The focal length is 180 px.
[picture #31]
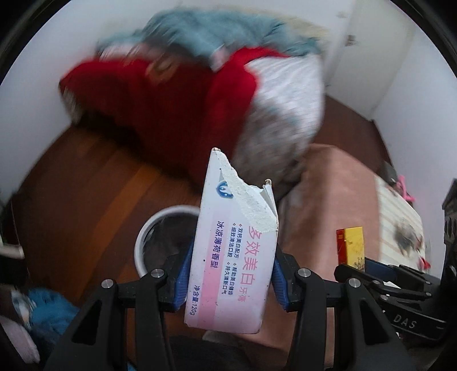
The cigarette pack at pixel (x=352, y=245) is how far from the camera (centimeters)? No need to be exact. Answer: 14
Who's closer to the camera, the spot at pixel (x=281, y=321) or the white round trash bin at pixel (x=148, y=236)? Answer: spot at pixel (x=281, y=321)
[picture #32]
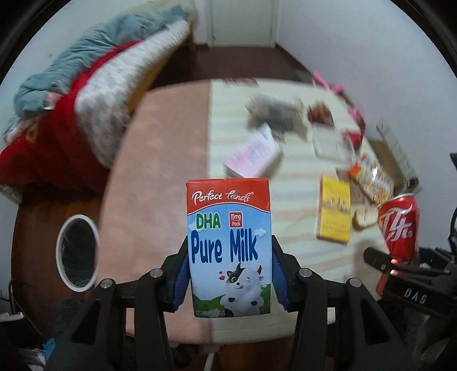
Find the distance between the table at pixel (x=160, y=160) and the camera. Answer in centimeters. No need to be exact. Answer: 29
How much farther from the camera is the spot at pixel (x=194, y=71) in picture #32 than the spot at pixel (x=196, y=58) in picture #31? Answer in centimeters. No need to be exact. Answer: 93
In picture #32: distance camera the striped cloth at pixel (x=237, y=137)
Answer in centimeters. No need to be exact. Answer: 31
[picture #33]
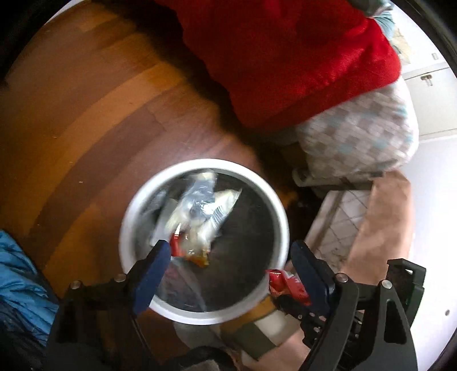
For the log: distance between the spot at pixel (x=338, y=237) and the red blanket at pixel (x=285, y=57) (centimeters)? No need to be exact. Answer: 44
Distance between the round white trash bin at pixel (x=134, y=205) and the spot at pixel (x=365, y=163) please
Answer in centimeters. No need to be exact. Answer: 47
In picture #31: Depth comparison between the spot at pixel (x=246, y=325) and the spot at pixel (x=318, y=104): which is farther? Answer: spot at pixel (x=318, y=104)
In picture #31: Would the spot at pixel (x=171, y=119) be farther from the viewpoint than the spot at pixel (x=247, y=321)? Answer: Yep.
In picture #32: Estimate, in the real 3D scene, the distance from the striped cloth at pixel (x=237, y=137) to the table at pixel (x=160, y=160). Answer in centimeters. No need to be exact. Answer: 15
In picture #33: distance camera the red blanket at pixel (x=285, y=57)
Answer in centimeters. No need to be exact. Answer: 28
